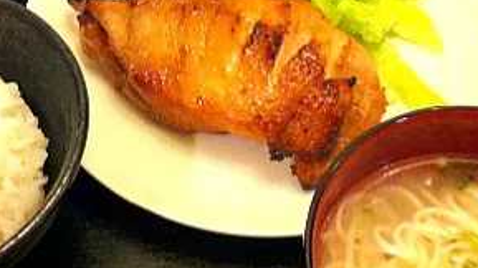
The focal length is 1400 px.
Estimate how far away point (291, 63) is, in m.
0.561
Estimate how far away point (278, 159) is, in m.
0.563
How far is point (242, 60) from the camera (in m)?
0.564
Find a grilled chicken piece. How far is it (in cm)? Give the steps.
Pixel: (235, 67)
Edges: (70, 4), (381, 113)
Apparent size = √((381 - 70)² + (113 - 4)²) = 330 px
True size ≈ 13.3 cm
Distance from the camera = focal length · true size / apparent size = 1400 · 13.3 / 330 = 56.4 cm
